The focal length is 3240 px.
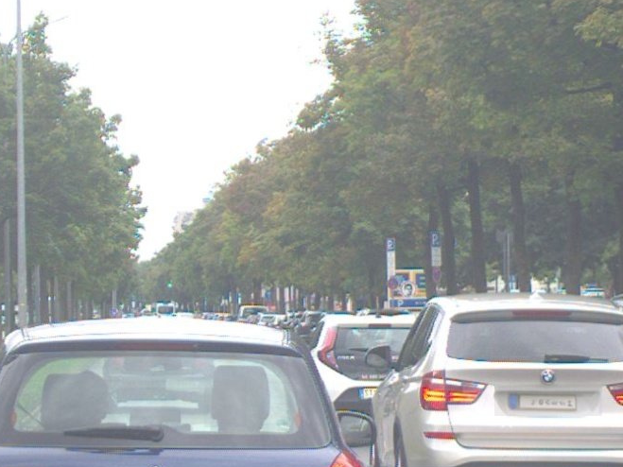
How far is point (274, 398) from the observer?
11850 millimetres

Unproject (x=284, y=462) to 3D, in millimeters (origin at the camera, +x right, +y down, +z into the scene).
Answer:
(-91, 769, 10940)

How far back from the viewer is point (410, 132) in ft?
242

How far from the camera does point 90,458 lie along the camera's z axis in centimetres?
1080

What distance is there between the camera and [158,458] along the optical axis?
35.9 ft

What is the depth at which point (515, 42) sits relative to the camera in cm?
5029

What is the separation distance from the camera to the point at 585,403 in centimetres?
2097

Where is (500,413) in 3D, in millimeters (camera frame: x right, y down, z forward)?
(1220, 1155, 20924)

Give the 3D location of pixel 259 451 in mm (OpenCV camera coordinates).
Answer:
(-174, 732, 10928)

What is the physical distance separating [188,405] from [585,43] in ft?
118

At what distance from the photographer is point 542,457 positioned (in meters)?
20.9

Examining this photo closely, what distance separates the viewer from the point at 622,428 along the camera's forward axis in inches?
821

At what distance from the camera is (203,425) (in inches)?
432
